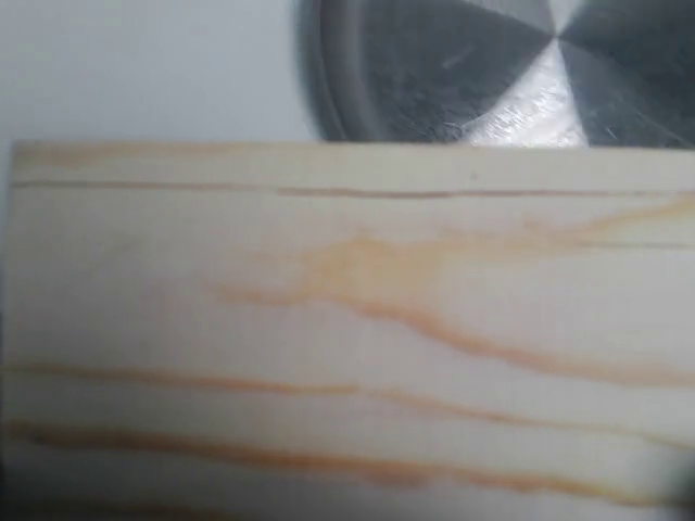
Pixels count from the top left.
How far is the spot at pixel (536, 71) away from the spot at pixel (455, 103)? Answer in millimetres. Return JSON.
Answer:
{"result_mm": 47}
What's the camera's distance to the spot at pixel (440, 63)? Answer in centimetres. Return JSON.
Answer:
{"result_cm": 27.4}
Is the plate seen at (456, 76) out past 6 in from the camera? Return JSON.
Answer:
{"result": true}
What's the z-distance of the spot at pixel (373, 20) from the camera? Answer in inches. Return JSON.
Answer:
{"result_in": 10.6}
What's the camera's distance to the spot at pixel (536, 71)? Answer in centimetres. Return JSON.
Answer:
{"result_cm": 28.1}
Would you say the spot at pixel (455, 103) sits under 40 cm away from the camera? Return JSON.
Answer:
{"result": true}
